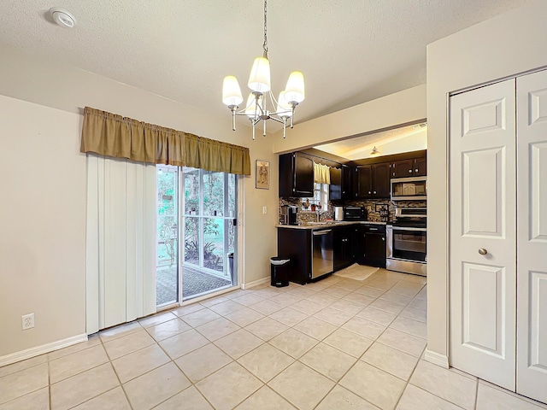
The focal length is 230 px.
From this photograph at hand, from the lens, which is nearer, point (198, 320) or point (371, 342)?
point (371, 342)

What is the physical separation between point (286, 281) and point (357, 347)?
5.88 ft

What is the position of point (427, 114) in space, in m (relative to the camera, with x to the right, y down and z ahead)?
(1.29, -0.76, 1.94)

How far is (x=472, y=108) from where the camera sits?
1.75 metres

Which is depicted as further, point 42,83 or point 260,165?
point 260,165

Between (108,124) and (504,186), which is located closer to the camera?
(504,186)

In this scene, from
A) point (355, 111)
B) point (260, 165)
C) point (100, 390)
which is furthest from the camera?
point (260, 165)

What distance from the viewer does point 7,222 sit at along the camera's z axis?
189cm

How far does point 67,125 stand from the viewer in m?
2.17

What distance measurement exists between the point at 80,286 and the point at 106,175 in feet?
3.66

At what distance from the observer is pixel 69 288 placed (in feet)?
7.14

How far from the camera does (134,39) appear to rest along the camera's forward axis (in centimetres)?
202

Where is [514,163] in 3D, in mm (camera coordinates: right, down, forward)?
(1649, -284, 1587)

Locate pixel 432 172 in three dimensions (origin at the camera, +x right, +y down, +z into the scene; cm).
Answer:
(131, -27, 190)

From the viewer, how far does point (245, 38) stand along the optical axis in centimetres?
213

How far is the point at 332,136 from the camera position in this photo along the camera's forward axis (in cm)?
327

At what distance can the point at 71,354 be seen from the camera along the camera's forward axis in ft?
6.60

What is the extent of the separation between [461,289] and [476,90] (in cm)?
152

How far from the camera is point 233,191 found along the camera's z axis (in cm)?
381

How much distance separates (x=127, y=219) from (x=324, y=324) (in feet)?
8.01

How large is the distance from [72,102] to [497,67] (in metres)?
3.56

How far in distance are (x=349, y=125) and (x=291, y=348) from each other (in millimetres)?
2691

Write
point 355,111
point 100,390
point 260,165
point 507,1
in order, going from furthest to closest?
point 260,165 > point 355,111 > point 507,1 > point 100,390
